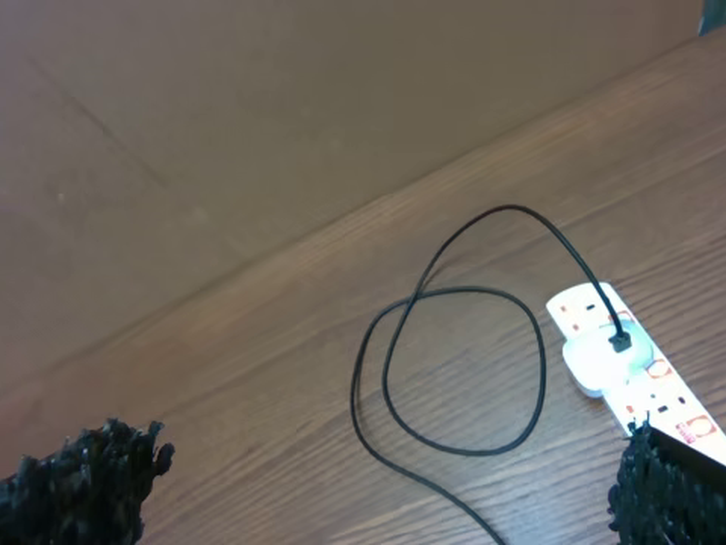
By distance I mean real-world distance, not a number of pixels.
the spot at pixel [589, 518] to the spot at pixel [300, 306] dist - 394 mm
the spot at pixel [502, 115] behind the spot at pixel [696, 510] (depth) - 552 mm
distance camera to the spot at pixel [589, 518] - 398 mm
the spot at pixel [495, 85] camera depth - 584 mm
distance the spot at pixel [241, 274] to the spot at pixel [696, 510] - 677 mm
